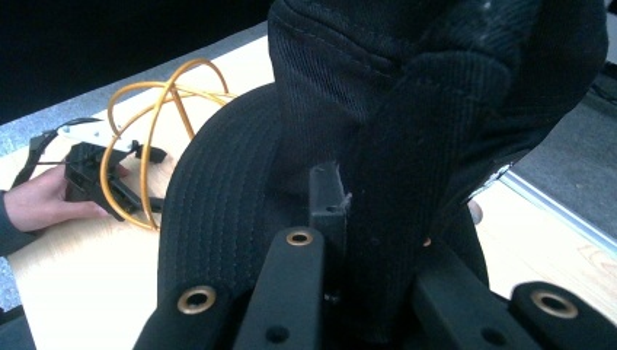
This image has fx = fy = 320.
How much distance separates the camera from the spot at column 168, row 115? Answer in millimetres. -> 570 millimetres
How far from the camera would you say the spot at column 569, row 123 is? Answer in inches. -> 55 inches
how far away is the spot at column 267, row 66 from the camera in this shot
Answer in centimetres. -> 66 centimetres
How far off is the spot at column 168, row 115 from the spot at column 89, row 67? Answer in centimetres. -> 98 centimetres
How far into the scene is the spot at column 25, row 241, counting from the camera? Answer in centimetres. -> 41 centimetres
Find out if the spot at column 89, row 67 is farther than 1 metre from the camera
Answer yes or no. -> Yes
